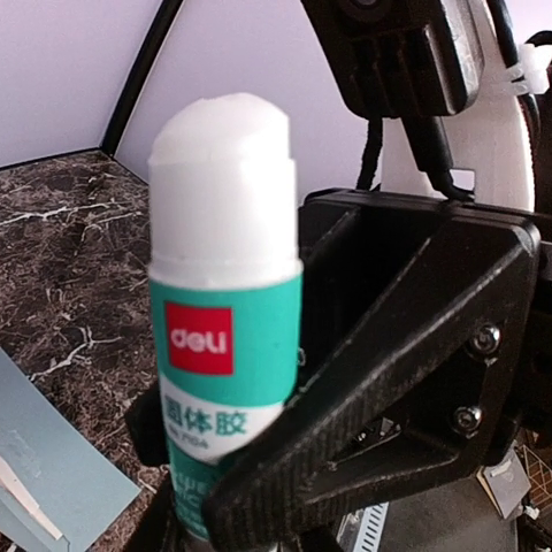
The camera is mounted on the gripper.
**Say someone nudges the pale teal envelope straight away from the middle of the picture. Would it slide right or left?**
Left

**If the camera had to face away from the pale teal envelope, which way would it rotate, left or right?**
Right

